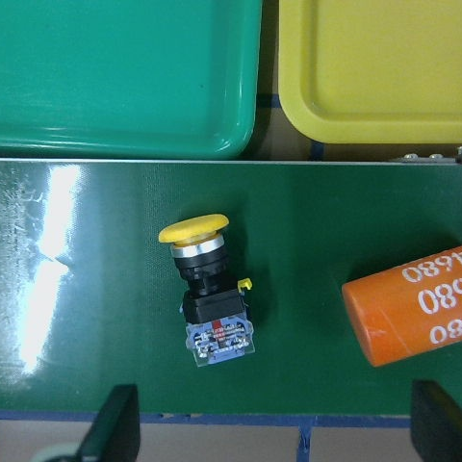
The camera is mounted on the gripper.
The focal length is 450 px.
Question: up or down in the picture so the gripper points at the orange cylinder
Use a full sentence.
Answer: For pointing at the orange cylinder, the required shift in the wrist image is up.

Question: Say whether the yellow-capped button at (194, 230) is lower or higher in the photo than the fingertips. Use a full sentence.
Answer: In the photo, the yellow-capped button at (194, 230) appears higher than the fingertips.

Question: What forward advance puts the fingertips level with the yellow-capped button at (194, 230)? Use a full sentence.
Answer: For the fingertips to be even with the yellow-capped button at (194, 230), the arm must advance 74 mm.

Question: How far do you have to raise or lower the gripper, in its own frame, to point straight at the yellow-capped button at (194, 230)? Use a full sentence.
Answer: To bring the jaws onto the yellow-capped button at (194, 230) vertically in the wrist view, the gripper should travel 50 mm up.

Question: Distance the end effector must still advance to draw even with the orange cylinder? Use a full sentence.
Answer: The orange cylinder lies ahead of the gripper tips, along the gripper axis, by 61 mm.

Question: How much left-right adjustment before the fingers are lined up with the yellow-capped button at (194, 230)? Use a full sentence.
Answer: The left-right offset of the yellow-capped button at (194, 230) with respect to the end effector is 34 mm to the left.

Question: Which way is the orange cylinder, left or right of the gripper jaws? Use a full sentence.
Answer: Compared with the jaws, the orange cylinder is off to the right.

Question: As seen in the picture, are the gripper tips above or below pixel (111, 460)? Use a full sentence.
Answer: In the picture, the gripper tips are above pixel (111, 460).

